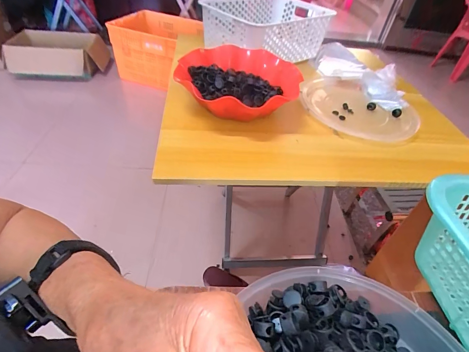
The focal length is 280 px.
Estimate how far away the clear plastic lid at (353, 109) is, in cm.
60.5
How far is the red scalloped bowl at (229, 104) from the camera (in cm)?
54.0
